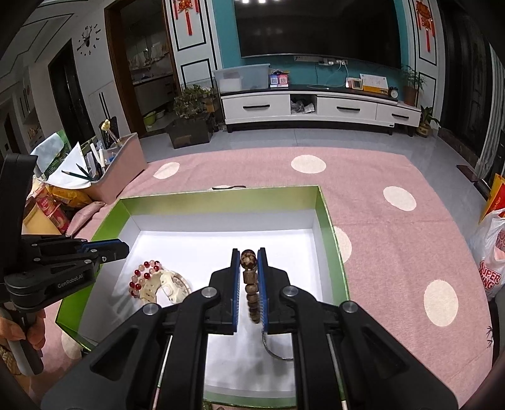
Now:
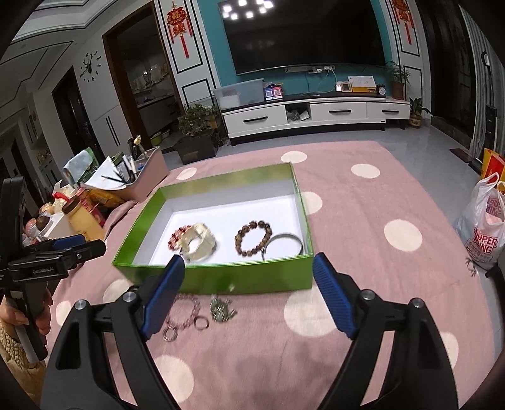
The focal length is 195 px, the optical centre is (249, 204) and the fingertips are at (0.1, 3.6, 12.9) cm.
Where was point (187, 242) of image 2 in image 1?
[153, 290]
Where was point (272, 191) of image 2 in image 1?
[285, 222]
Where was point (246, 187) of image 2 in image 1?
[249, 212]
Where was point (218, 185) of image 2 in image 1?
[207, 204]
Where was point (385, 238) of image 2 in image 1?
[424, 310]
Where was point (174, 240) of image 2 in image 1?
[136, 282]
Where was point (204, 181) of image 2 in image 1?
[184, 197]
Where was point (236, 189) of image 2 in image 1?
[234, 213]
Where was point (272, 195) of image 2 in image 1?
[284, 227]
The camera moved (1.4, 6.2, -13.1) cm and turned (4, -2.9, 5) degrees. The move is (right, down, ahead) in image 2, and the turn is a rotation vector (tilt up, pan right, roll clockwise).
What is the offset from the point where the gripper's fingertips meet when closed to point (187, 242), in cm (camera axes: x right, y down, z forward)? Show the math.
Same point in image 1: (153, 290)
Lens distortion: too large to triangulate
Estimated depth ≈ 32.8 cm
Right of the camera ≈ -11.0 cm
Down from the camera ≈ 6.6 cm
Offset = (right, down, depth) - fingertips = (-11.0, 6.6, 32.8) - (0.1, 3.6, 12.9) = (-11.1, 3.0, 19.9) cm
Between the fingers? no
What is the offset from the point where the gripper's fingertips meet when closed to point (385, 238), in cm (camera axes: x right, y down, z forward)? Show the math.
Same point in image 1: (424, 310)
Lens distortion: too large to triangulate
Estimated depth ≈ 24.2 cm
Right of the camera ≈ 20.9 cm
Down from the camera ≈ 5.2 cm
Offset = (right, down, depth) - fingertips = (20.9, 5.2, 24.2) - (0.1, 3.6, 12.9) = (20.8, 1.6, 11.3) cm
Between the fingers? no
